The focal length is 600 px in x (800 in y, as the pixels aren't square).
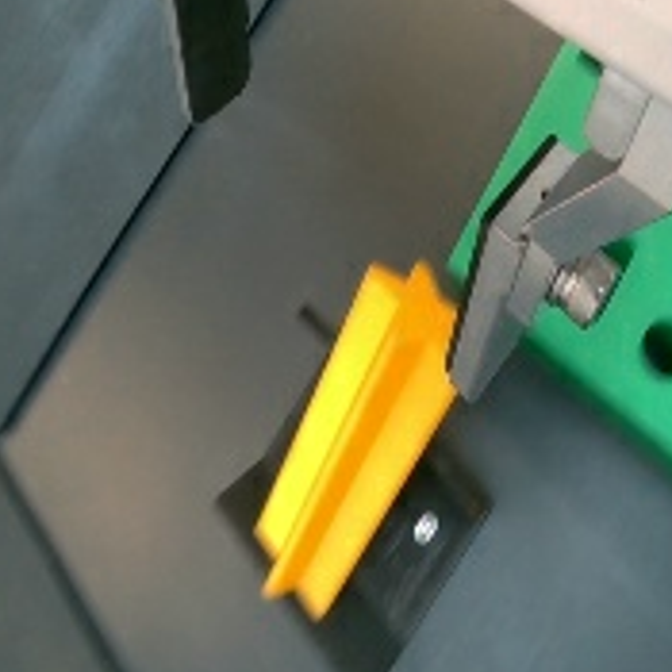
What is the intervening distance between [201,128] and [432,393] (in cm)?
26.6

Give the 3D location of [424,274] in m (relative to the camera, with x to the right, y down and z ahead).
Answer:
(0.040, -0.021, 0.274)

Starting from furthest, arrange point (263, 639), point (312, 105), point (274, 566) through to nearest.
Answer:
point (312, 105)
point (263, 639)
point (274, 566)

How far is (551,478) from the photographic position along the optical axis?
13.46 inches

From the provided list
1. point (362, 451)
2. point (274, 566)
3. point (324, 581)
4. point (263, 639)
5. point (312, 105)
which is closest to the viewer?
point (362, 451)

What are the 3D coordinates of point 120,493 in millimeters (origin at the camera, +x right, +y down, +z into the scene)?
(-151, 83, 413)

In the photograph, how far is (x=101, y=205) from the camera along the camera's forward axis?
426mm

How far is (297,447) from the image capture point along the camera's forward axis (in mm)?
308

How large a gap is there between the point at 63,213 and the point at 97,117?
2.28 inches

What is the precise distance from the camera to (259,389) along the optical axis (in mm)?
396

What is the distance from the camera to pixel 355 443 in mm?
270

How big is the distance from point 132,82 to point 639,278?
33.3cm

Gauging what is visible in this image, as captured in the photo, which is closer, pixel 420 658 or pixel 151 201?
pixel 420 658

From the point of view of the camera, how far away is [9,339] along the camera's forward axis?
1.412ft

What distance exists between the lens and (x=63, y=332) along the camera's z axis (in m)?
0.44

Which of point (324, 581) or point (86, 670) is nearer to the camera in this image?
point (324, 581)

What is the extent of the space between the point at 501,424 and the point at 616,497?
6.6cm

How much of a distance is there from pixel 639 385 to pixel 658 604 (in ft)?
0.31

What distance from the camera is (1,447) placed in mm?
446

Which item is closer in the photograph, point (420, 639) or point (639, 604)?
point (639, 604)

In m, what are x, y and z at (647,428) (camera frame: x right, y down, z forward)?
(0.146, 0.032, 0.288)

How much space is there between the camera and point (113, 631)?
400mm

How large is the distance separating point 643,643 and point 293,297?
0.808ft
